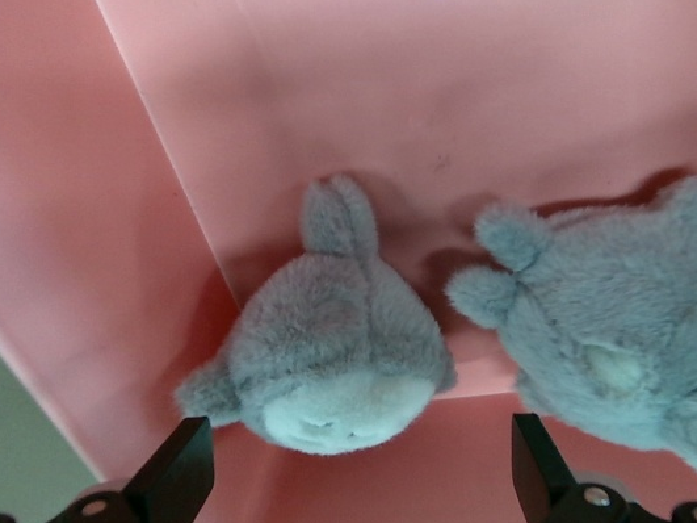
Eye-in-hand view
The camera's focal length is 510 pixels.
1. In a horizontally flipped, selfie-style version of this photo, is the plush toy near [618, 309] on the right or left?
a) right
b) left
b)
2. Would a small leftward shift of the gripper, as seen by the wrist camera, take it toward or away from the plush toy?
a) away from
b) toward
a)
